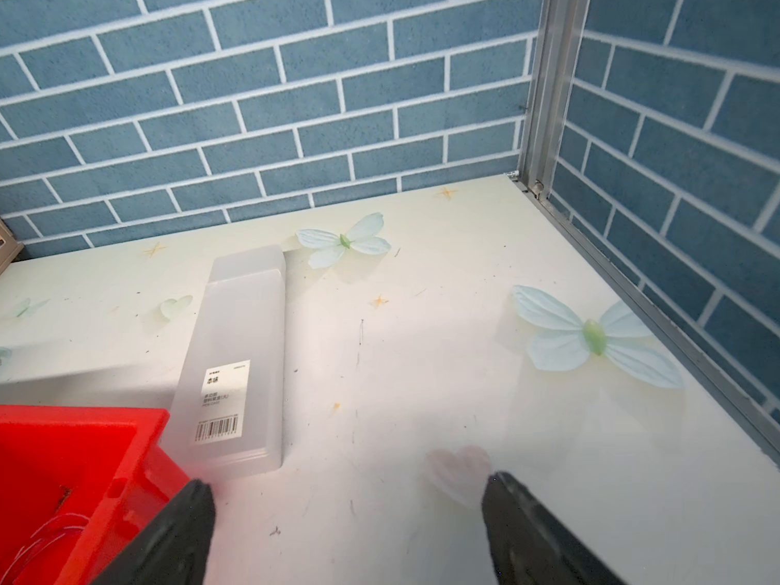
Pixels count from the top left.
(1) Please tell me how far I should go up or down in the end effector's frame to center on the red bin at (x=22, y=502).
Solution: 9.9 cm down
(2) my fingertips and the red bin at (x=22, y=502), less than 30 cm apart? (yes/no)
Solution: Yes
